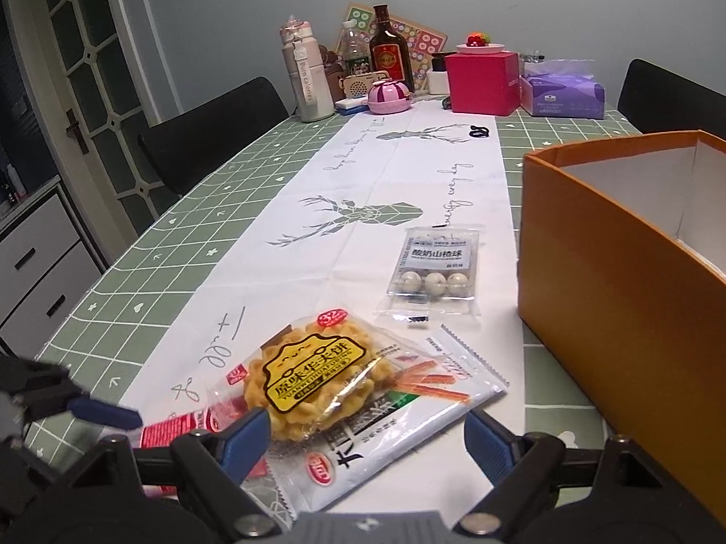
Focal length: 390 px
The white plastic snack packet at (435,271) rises 0.8 in from the table.
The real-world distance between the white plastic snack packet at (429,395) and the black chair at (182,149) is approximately 28.9 in.
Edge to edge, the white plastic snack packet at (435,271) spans 2.5 in.
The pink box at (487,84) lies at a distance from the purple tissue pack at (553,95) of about 4.9 in.
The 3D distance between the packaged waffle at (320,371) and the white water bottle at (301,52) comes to 29.8 in.
